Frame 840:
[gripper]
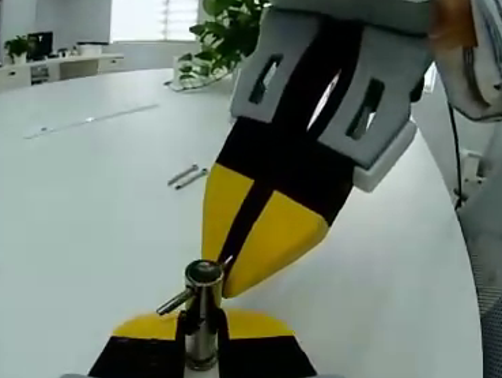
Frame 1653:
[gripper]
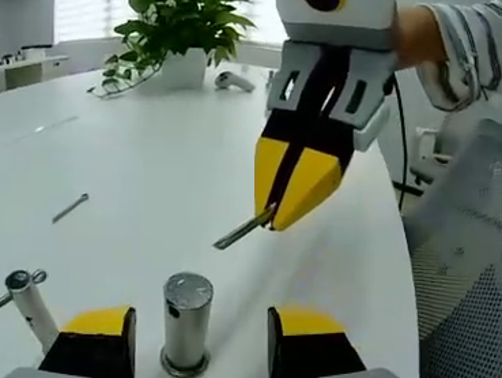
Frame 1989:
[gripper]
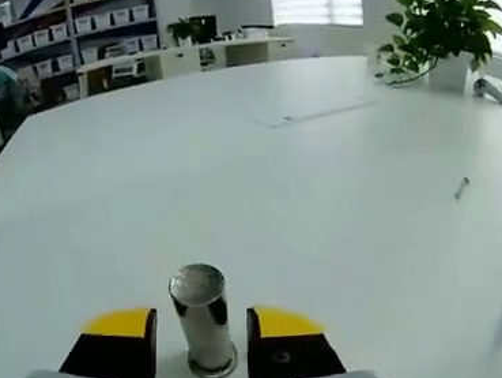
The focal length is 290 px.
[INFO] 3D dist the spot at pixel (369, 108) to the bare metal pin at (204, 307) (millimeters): 497
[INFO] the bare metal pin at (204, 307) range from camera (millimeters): 89
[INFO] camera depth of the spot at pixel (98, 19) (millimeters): 3655
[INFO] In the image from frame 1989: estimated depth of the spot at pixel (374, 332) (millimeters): 137
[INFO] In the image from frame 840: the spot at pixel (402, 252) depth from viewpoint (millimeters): 231
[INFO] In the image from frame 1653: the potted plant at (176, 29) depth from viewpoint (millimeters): 690
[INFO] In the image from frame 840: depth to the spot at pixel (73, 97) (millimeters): 588
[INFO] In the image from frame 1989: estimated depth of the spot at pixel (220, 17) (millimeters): 4878
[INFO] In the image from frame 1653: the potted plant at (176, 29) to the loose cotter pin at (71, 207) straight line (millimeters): 649
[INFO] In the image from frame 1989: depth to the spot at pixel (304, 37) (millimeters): 3382
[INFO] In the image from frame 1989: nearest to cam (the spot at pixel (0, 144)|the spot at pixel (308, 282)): spot at pixel (308, 282)
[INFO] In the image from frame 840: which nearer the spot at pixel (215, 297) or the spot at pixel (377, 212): spot at pixel (215, 297)
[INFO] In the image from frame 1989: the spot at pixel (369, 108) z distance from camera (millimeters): 487
